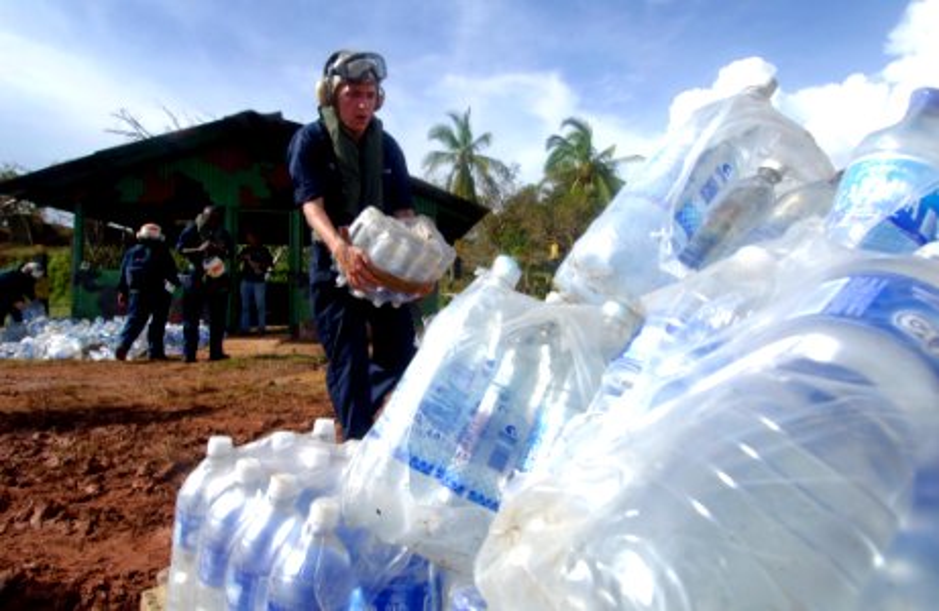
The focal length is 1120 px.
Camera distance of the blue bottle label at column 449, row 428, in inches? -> 44.2 inches, roughly.
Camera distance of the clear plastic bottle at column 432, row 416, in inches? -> 44.4 inches, roughly.
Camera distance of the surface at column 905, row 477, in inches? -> 33.8 inches, roughly.
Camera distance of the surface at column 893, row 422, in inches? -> 34.1 inches, roughly.
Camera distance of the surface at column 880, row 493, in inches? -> 33.8 inches, roughly.
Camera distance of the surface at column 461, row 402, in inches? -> 44.8 inches, roughly.
